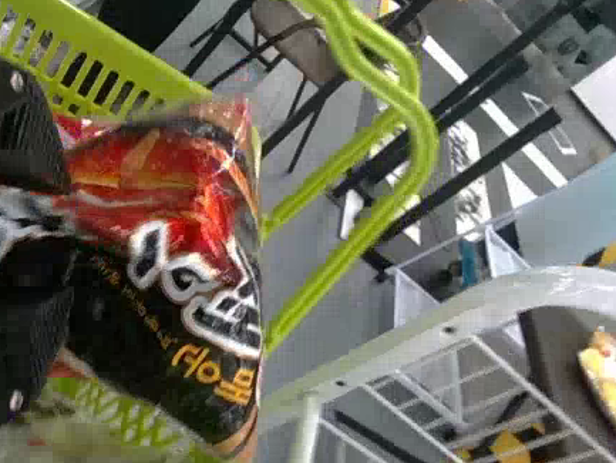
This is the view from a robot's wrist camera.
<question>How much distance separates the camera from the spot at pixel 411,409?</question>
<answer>~2.034 m</answer>
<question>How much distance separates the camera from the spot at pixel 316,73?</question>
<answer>~1.951 m</answer>
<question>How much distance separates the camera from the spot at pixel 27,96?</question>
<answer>~0.144 m</answer>
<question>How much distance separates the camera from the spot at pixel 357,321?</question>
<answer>~2.097 m</answer>
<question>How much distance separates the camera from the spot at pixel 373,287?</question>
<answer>~2.302 m</answer>
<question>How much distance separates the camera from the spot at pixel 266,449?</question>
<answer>~1.548 m</answer>
